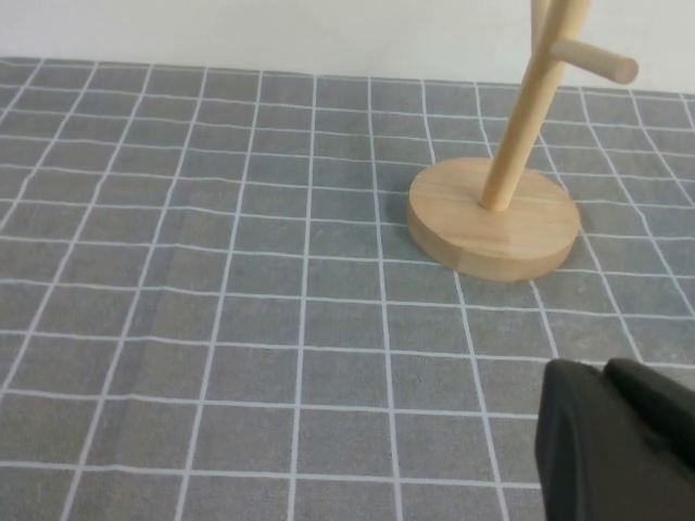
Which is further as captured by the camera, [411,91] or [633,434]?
[411,91]

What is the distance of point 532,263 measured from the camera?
403 mm

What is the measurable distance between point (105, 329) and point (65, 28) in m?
0.331

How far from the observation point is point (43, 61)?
0.582m

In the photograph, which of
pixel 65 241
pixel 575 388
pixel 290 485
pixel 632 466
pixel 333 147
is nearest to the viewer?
pixel 632 466

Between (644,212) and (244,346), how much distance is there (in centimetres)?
30.7

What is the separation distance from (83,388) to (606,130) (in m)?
0.462

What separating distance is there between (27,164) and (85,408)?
0.226m

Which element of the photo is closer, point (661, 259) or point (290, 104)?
point (661, 259)

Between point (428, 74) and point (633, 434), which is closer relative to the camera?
point (633, 434)

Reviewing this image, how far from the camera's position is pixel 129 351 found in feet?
1.125

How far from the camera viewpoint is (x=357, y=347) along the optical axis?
35.6cm

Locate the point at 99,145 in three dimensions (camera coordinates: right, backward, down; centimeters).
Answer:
(-17.7, -48.8, -9.1)

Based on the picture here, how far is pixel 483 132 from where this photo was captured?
54.5cm

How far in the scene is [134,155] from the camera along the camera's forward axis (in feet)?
1.584

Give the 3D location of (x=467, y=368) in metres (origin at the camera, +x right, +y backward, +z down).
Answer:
(0.068, -0.351, 0.053)

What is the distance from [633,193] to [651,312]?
0.132 metres

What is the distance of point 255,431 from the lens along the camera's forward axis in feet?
1.023

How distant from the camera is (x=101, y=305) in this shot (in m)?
0.366

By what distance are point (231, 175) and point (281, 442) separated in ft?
0.746

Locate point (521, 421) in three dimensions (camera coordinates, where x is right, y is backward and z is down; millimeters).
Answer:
(90, -327, 76)

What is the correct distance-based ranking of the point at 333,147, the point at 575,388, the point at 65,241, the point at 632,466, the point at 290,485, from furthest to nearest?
the point at 333,147, the point at 65,241, the point at 290,485, the point at 575,388, the point at 632,466

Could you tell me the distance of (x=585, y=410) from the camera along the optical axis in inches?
3.62
